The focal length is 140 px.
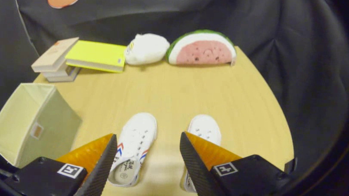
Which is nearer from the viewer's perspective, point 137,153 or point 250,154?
point 137,153

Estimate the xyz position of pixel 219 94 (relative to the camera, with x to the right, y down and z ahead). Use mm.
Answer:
(138, -8, 412)

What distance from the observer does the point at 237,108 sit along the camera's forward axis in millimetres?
370

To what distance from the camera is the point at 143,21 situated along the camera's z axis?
0.582 meters

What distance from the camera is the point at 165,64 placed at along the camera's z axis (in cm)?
53.3

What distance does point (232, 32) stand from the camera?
66.6 cm

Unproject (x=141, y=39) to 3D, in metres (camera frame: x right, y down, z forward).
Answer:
(-0.120, -0.250, 0.461)

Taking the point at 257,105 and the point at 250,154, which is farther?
the point at 257,105

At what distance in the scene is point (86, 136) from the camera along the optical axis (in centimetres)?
30.5

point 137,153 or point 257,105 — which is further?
point 257,105

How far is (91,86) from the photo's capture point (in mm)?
440

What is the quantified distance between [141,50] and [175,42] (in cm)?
13.2

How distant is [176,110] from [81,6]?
2.465 ft

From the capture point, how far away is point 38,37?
1.598 ft

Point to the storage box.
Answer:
(34, 129)

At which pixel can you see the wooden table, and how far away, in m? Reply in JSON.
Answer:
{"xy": [170, 93], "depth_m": 0.423}

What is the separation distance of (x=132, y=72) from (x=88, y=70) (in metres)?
0.224

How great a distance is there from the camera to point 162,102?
1.307 feet

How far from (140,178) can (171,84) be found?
334mm
